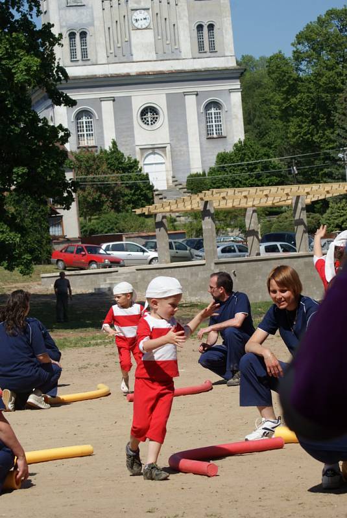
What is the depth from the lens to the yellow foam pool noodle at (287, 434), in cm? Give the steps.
Edges: (276, 428), (297, 443)
Physical size across the view: about 24.1 cm
Size in the image = sqrt((297 - 276)^2 + (443 - 428)^2) = 26 px
Focal length: about 850 px
Distance from the camera = focal length * physical size / size in the image = 850 * 24.1 / 26 = 787.9 cm
